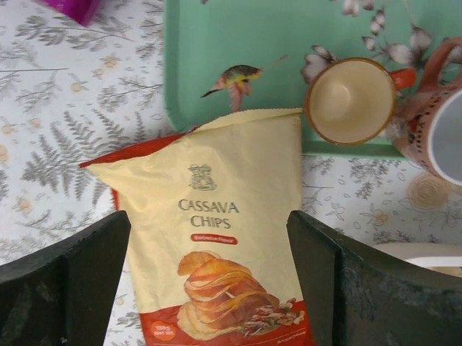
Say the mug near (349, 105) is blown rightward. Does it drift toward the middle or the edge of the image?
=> the edge
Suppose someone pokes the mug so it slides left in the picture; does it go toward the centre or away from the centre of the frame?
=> toward the centre
